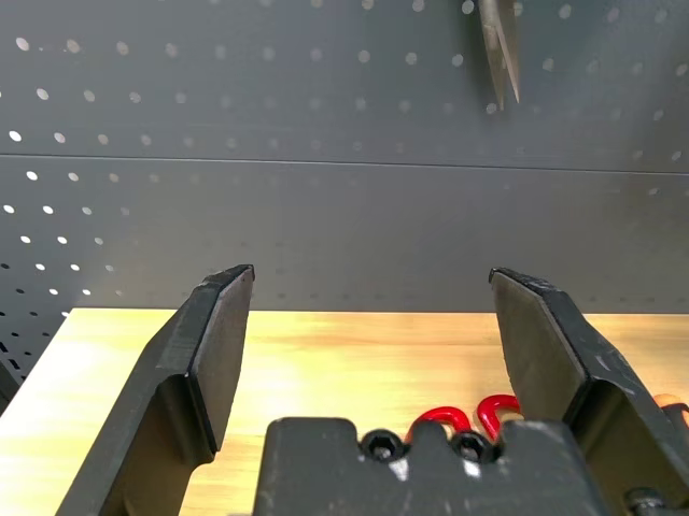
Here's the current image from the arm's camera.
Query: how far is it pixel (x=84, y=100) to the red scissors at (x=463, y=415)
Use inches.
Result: 11.0in
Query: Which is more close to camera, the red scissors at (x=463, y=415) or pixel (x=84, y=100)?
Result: Pixel (x=84, y=100)
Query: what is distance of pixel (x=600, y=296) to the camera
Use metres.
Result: 0.324m
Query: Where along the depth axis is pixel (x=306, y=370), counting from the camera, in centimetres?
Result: 28.8cm
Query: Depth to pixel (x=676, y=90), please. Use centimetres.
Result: 23.1cm
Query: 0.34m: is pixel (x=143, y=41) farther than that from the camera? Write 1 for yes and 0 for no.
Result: 0
